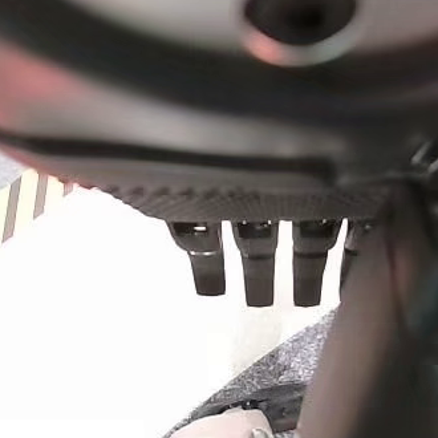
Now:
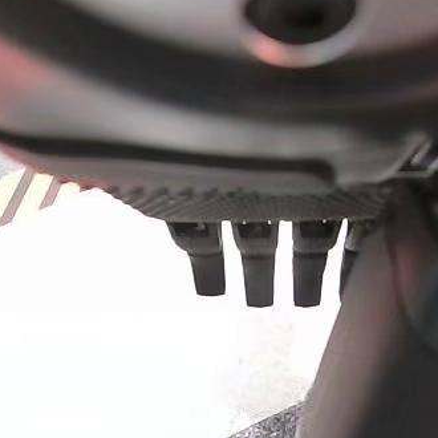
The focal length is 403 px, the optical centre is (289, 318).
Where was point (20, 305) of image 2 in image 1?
[39, 303]
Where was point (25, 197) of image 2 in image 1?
[18, 210]
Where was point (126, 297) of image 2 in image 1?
[123, 279]
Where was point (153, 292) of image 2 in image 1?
[144, 270]
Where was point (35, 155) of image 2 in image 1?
on the gripper
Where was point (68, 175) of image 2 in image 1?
on the gripper
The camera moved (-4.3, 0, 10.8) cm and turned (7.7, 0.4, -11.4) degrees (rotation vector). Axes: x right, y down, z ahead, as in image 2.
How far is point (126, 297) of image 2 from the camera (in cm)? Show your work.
Match in image 1: (123, 279)
Lens distortion: small
Without the rotation = (123, 279) rotated by (-7.7, -0.4, 11.4) degrees = (127, 301)
Shift in y = 301 − 297 = 4 px, too small to triangulate
Depth ≈ 54.5 cm
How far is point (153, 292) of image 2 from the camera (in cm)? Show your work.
Match in image 1: (144, 270)
Lens distortion: small
Without the rotation = (144, 270) rotated by (-7.7, -0.4, 11.4) degrees = (149, 296)
Shift in x = 149 − 153 = -4 px, too small to triangulate
Depth ≈ 55.1 cm
